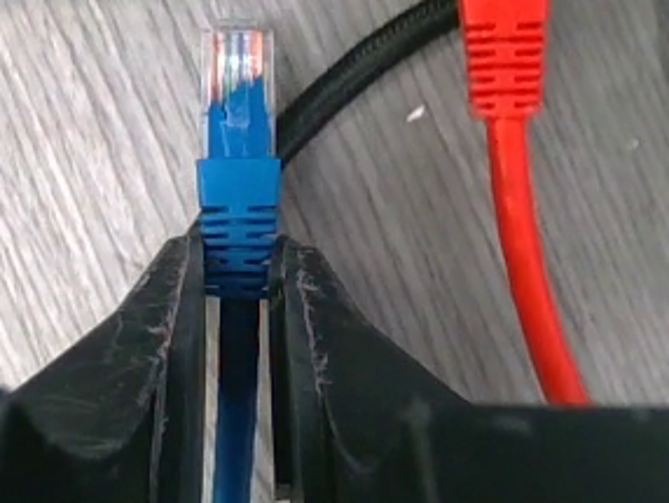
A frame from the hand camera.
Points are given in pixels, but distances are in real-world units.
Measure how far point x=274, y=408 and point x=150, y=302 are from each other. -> About 3.8 centimeters.
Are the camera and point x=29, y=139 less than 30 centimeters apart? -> Yes.
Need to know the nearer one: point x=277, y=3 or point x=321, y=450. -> Point x=321, y=450.
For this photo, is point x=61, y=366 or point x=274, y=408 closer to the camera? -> Point x=61, y=366.
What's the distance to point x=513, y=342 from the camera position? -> About 16.1 centimeters.
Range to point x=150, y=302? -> About 11.0 centimeters.
